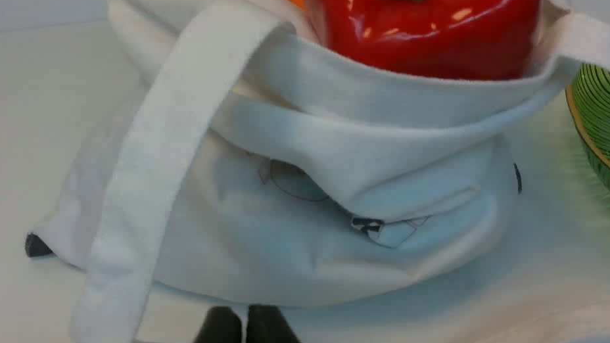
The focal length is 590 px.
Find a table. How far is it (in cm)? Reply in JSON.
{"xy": [449, 316], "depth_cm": 29.1}
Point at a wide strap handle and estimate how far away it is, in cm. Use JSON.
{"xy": [162, 176], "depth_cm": 17.3}
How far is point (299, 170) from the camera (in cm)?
26.4
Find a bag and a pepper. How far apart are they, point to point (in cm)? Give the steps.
Bag: at (320, 234), depth ≈ 26.2 cm
Pepper: at (419, 15), depth ≈ 19.2 cm
Offset in the image plane ≈ 7.8 cm
Depth offset = 26.2 − 19.2 = 7.0 cm
Straight-line distance = √(offset in the image plane² + depth offset²) = √(7.8² + 7.0²) = 10.5 cm
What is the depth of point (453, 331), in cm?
28.5
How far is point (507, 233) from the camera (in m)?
0.331
